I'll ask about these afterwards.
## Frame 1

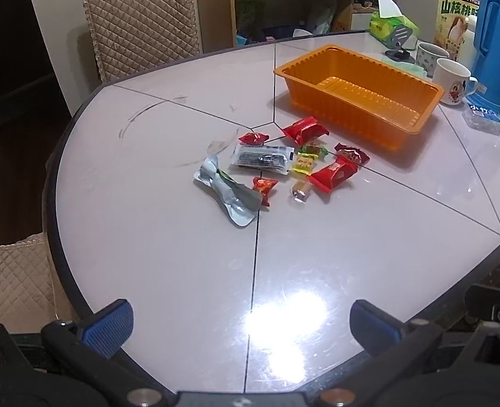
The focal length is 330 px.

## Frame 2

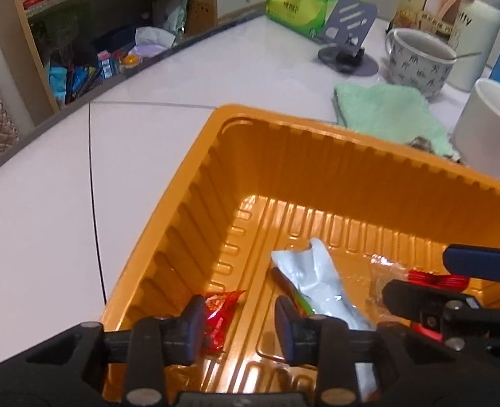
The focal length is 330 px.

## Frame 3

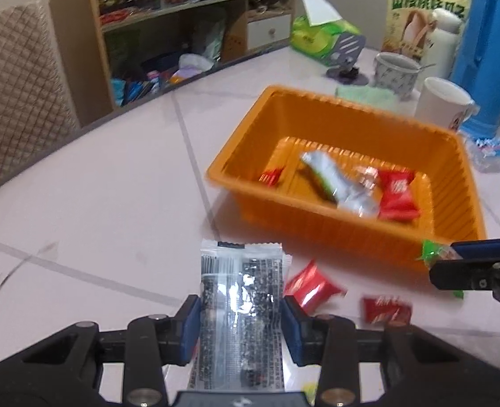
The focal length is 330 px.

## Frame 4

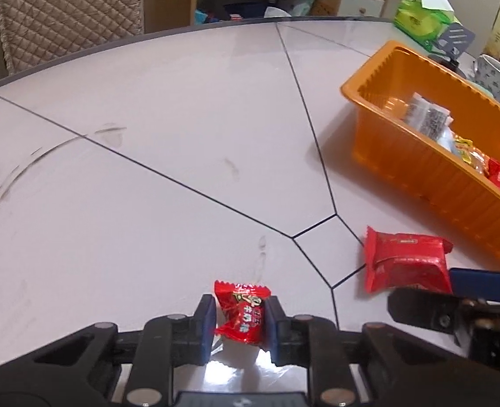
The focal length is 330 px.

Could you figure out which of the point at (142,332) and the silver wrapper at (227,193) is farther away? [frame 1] The silver wrapper at (227,193)
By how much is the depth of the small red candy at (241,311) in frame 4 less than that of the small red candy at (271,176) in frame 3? 8.4 inches
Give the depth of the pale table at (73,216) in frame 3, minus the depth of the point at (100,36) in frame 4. -19.1 inches
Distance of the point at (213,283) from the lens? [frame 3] ~6.0 inches
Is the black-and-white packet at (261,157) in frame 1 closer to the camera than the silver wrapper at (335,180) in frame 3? No
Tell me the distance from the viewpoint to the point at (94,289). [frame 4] ~7.2 inches
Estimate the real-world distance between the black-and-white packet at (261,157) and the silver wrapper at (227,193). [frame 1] ~3.2 inches
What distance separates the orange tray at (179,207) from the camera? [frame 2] ~7.3 inches
